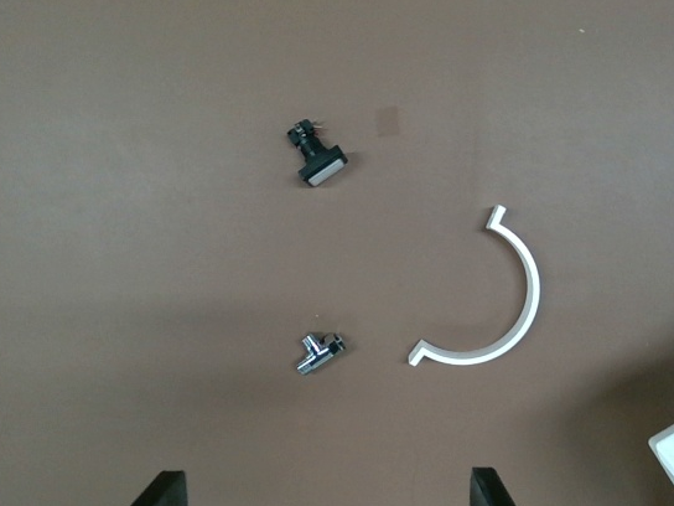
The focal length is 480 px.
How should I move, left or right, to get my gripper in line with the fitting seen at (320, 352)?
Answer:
Left
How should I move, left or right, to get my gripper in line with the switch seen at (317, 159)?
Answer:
Left
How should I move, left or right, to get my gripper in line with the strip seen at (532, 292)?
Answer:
Right
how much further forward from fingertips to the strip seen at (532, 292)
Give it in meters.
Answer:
0.349 m
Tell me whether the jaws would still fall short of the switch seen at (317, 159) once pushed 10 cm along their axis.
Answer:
Yep
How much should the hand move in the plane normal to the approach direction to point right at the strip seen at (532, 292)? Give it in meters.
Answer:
Right: 0.190 m, then up: 0.038 m
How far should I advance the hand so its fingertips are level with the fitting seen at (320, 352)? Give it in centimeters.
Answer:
36.6 cm
